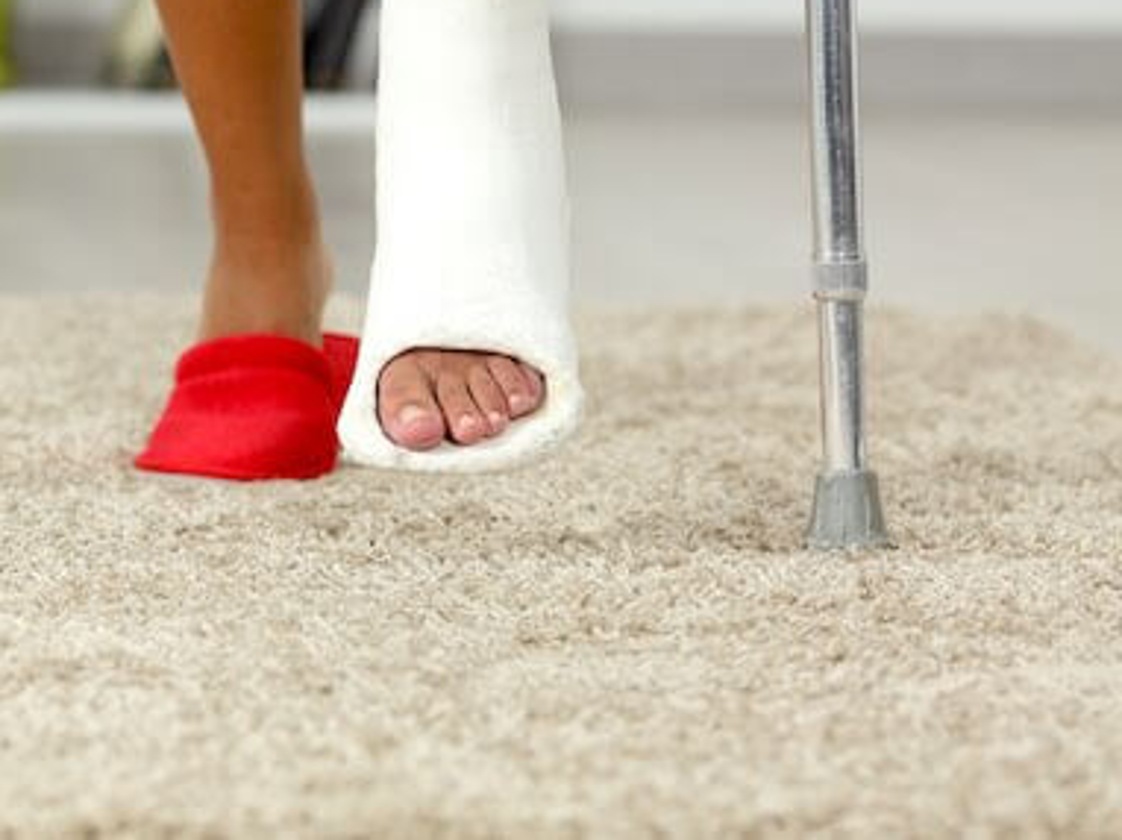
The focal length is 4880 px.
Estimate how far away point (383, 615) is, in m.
2.536
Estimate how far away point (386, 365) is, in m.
2.635
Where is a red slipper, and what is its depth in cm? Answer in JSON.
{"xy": [254, 409], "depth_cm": 279.3}
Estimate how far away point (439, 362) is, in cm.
263.2
